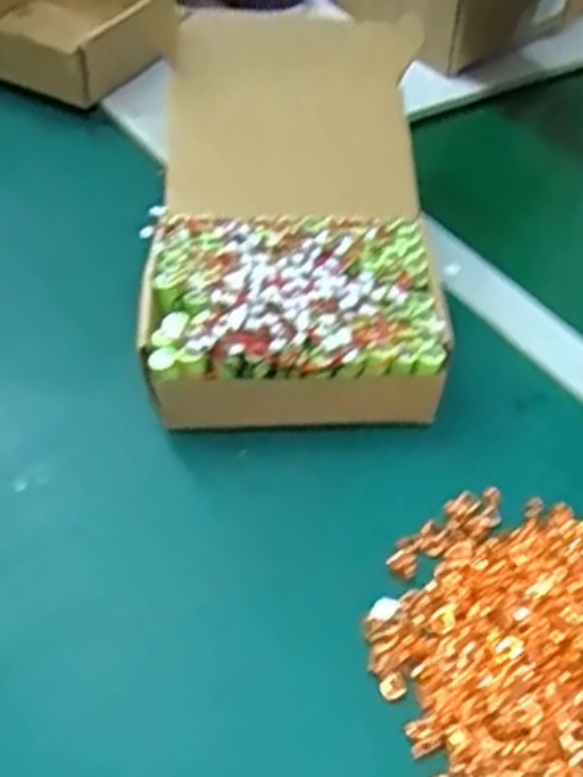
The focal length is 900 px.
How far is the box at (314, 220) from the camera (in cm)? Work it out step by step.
Endpoints: (293, 13), (293, 426)
Actual span ≈ 26.4 cm
Span in the image = 426 − 13 = 413 px
Depth = focal length × actual span / span in the image = 900 × 26.4 / 413 = 57.5 cm
